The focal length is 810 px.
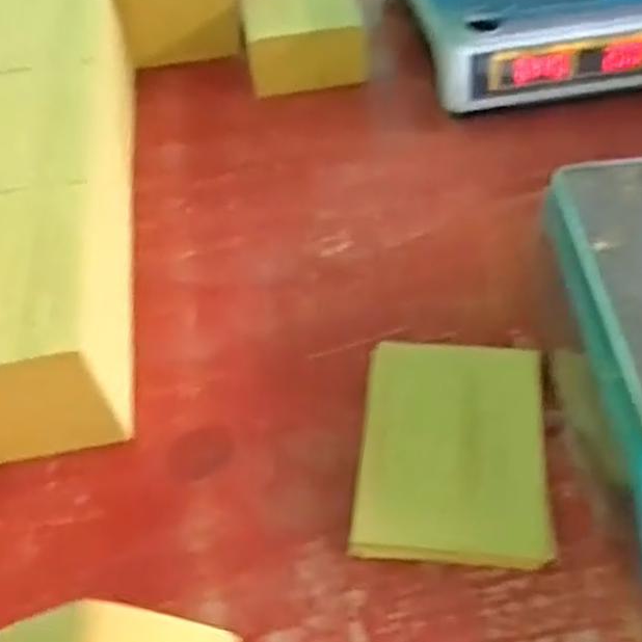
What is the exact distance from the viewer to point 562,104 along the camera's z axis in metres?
0.784

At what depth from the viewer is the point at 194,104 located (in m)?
0.828

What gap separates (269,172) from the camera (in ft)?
2.464

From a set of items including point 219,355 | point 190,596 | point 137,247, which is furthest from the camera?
point 137,247

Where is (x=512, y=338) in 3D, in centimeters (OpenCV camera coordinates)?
(14.2, 1.3, 59.1)

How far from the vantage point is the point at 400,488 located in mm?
515

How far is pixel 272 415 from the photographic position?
22.68 inches

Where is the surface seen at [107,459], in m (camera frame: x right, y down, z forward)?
(-0.147, 0.095, 0.556)

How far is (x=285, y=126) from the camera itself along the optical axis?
2.641 feet

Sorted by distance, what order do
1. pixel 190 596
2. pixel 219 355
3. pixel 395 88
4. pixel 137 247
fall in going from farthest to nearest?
pixel 395 88 > pixel 137 247 > pixel 219 355 > pixel 190 596

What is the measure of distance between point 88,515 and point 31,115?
0.315 m

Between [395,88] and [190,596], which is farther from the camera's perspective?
[395,88]

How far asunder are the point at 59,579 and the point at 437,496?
242 millimetres

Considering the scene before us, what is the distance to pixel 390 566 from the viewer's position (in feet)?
1.619

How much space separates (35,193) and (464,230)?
337mm

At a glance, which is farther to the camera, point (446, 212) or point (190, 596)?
point (446, 212)

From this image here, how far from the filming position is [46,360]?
478 mm

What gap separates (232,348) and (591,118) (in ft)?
1.368

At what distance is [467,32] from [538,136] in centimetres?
11.5

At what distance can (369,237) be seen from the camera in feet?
2.224

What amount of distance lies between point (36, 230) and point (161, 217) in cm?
16.7

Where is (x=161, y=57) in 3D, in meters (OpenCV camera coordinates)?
(-0.164, -0.272, 0.842)

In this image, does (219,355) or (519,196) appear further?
(519,196)
